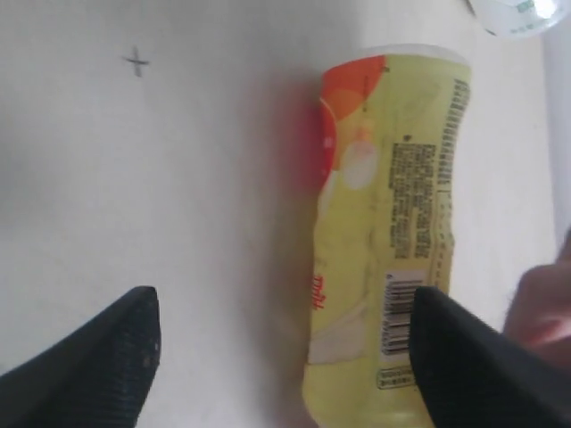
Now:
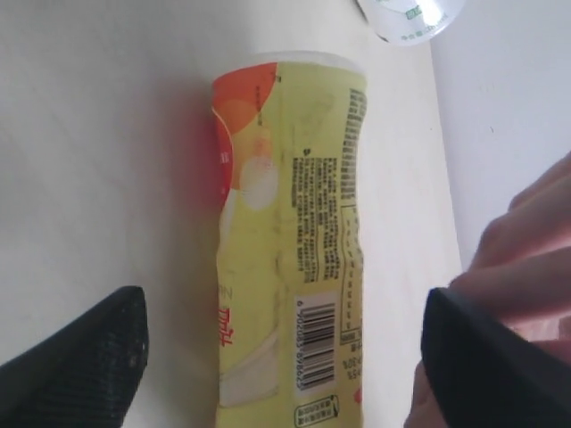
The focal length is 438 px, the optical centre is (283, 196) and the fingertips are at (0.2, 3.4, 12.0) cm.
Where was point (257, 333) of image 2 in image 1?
[347, 300]
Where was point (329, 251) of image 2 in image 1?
[421, 232]
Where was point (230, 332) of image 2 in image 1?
[322, 297]
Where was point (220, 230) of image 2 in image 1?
[319, 207]
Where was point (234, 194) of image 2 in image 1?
[334, 175]
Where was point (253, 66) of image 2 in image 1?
[363, 58]
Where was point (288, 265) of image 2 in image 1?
[380, 241]
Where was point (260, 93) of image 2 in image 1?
[368, 82]
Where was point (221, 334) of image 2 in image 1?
[314, 299]
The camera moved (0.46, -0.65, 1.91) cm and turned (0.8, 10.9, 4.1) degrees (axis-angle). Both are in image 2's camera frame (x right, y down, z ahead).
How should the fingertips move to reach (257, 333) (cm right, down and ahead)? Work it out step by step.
Match in image 1: (347, 300)
Lens distortion: small
With the camera's turn undone = (347, 300) rotated by (-0.8, -10.9, -4.1) degrees = (271, 303)
Disparity in y = 303 - 333 = -30 px
Pixels from centre = 303 - 196 = 107 px
Depth = (focal length · move down - pixels from centre · move ahead) / disparity = (438 · (-0.65) - 107 · 1.91) / (-30) = (-284.7 - 204.37) / (-30) = -489.07 / (-30) = 16.3 cm
Right of the camera = (x - centre x) · depth / focal length = (257 - 283) · 16.3 / 438 = -1.0 cm
Down from the camera = (y - centre y) · depth / focal length = (333 - 196) · 16.3 / 438 = 5.1 cm
Offset = (right, down, depth) - fingertips = (-1.0, 5.1, 16.3) - (0.2, 3.4, 12.0) = (-1.2, 1.7, 4.3) cm
Would the fingertips close on that exact spot? no
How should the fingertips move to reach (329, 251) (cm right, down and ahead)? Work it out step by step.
Match in image 1: (421, 232)
Lens distortion: small
With the camera's turn undone = (421, 232) rotated by (-0.8, -10.9, -4.1) degrees = (336, 230)
Disparity in y = 230 - 251 = -21 px
Pixels from centre = 230 - 196 = 34 px
Depth = (focal length · move down - pixels from centre · move ahead) / disparity = (438 · (-0.65) - 34 · 1.91) / (-21) = (-284.7 - 64.94) / (-21) = -349.64 / (-21) = 16.6 cm
Right of the camera = (x - centre x) · depth / focal length = (329 - 283) · 16.6 / 438 = 1.7 cm
Down from the camera = (y - centre y) · depth / focal length = (251 - 196) · 16.6 / 438 = 2.1 cm
Offset = (right, down, depth) - fingertips = (1.7, 2.1, 16.6) - (0.2, 3.4, 12.0) = (1.5, -1.3, 4.6) cm
Would the fingertips close on that exact spot? no
